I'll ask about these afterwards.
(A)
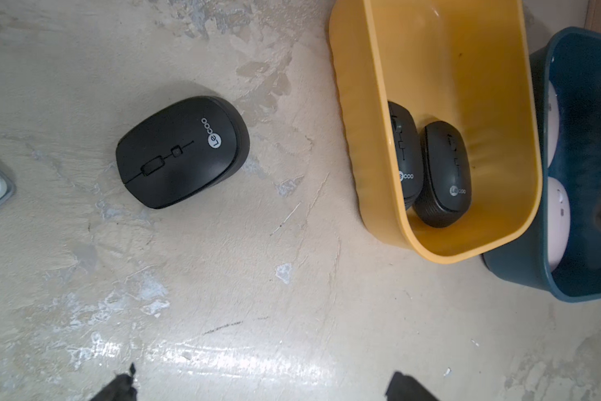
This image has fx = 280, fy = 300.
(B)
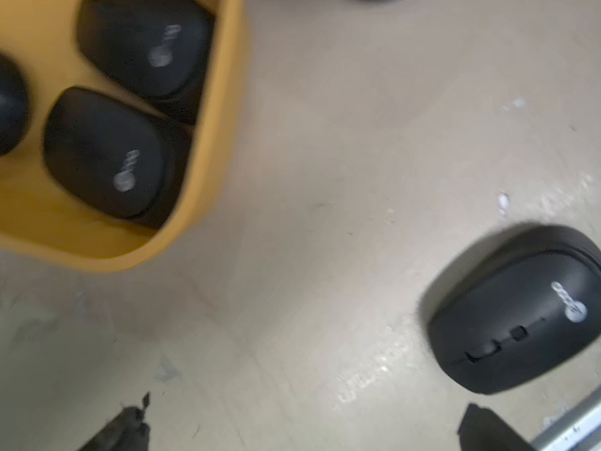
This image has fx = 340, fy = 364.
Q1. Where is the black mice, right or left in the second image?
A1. left

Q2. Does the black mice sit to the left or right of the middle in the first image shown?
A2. left

